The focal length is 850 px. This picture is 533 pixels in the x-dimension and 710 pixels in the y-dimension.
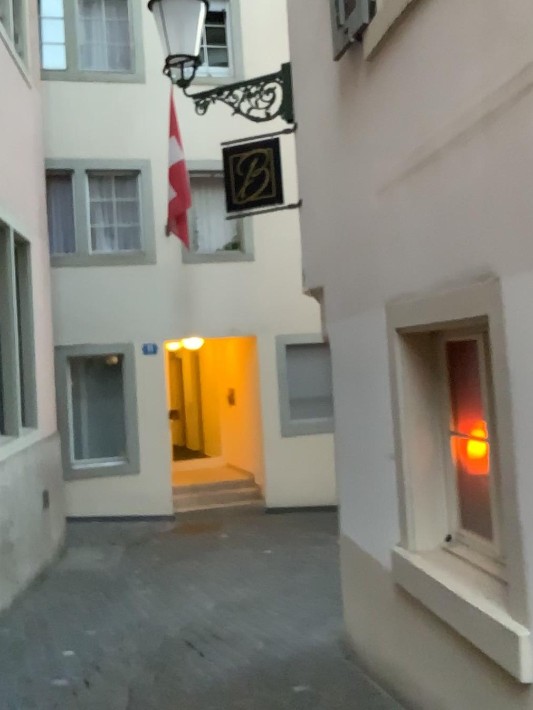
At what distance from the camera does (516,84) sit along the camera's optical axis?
263 cm

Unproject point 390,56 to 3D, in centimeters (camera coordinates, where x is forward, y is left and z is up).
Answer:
(392, -58, 140)

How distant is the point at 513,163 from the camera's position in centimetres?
271

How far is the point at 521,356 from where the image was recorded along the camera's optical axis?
2.76 metres

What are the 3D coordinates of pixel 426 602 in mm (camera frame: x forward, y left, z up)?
(3692, -682, -1055)

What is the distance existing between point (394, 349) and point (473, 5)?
70.9 inches

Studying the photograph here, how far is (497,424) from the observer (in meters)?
2.99

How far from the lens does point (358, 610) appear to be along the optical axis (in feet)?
16.1

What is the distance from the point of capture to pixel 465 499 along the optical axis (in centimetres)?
385

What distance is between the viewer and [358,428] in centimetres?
469

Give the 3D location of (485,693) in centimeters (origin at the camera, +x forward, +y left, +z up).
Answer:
(318, -80, -124)

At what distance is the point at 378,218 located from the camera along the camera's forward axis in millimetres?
4176

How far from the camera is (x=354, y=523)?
190 inches
